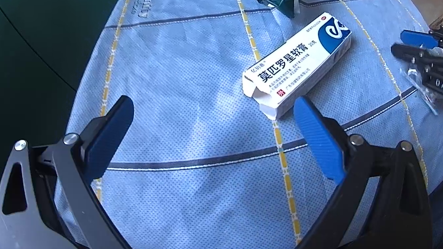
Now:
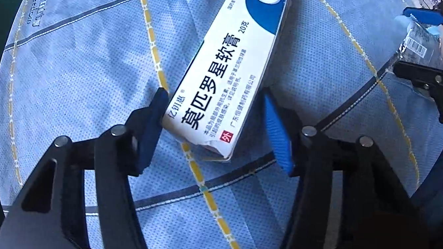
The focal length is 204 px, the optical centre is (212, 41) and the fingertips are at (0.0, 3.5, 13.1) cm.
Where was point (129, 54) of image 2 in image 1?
[235, 53]
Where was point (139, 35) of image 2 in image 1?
[242, 41]
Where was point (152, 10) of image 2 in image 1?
[252, 25]
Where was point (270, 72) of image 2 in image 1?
[327, 76]
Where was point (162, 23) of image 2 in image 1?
[260, 36]
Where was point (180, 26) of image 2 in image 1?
[275, 40]
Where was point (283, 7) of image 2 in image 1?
[342, 41]
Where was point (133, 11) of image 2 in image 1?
[237, 24]
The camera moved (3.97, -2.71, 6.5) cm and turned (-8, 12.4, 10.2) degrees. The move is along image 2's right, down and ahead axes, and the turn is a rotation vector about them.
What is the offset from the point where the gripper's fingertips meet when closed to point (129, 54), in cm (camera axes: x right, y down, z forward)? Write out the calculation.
Match in image 1: (235, 53)
Lens distortion: too large to triangulate
Depth by eye: about 14.3 cm
Right of the camera: about -6.2 cm
Down from the camera: about 1.0 cm
Offset = (right, down, depth) - fingertips = (-6.2, 1.0, 14.3) - (0.0, 3.5, 13.1) = (-6.2, -2.5, 1.2) cm
If I closed now, would that point be between the fingertips? no
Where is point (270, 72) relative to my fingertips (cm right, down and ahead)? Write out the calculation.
Match in image 1: (327, 76)
Lens distortion: too large to triangulate
Depth by eye: about 13.5 cm
Right of the camera: about 4.0 cm
Down from the camera: about 2.1 cm
Offset = (right, down, depth) - fingertips = (4.0, 2.1, 13.5) - (0.0, 3.5, 13.1) = (4.0, -1.4, 0.4) cm
If I closed now, would that point be between the fingertips? maybe
